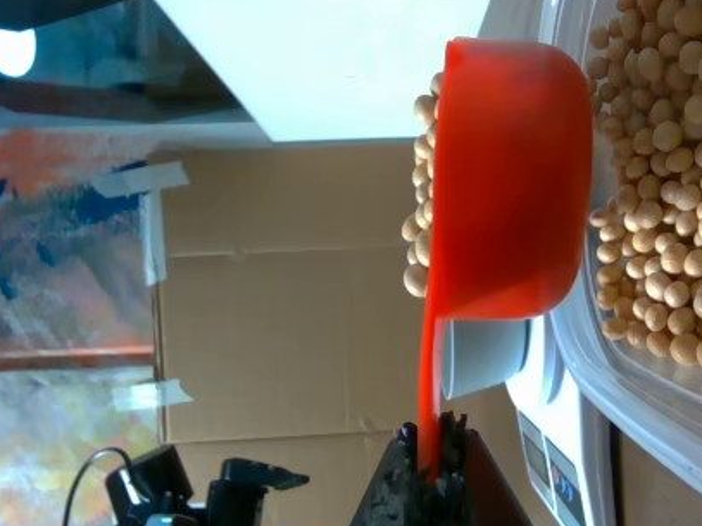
Input: Shift the hand to face the orange scoop: how much over and up or down? Use meters. Round it.
Output: 0.02 m right, 0.05 m up.
Input: the depth at the orange scoop? Use meters. Round it.
Output: 0.10 m.
Input: Looking down the gripper's axis, how far ahead of the tips is the scale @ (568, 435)? Use meters. Round it.
Output: 0.18 m.
